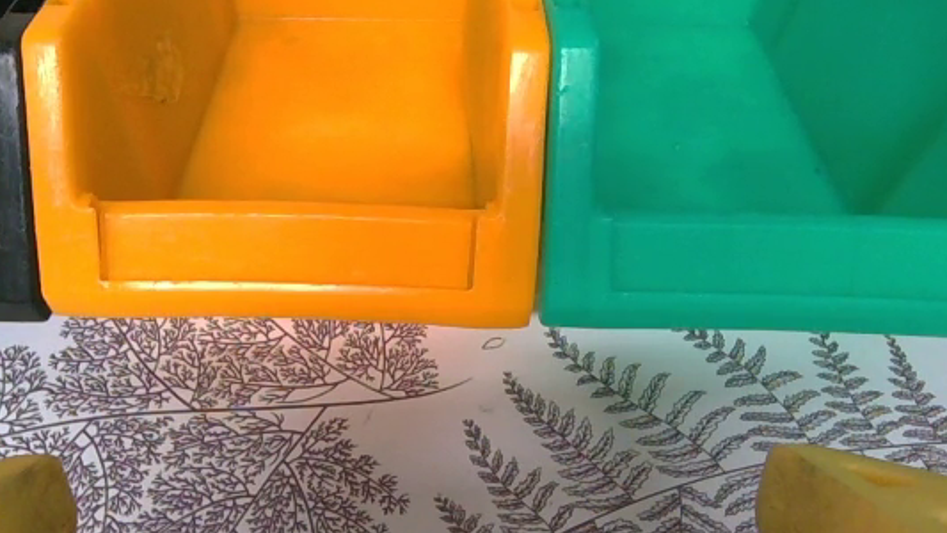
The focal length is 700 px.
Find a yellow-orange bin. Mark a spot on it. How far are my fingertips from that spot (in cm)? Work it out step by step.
Where the fingertips would meet: pixel (417, 484), depth: about 9.3 cm
Yellow-orange bin: pixel (286, 64), depth: about 27.7 cm
Ahead = object depth - fingertip depth = 27.7 - 9.3 = 18.4 cm
Right of the fingertips: about -5.0 cm
Down from the fingertips: about -9.8 cm
Distance = sqrt(ahead^2 + right^2 + down^2) = sqrt(18.4^2 + (-5.0)^2 + (-9.8)^2) = 21.4 cm
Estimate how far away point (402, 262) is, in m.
0.17
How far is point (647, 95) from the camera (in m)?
0.27
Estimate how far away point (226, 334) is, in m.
0.20
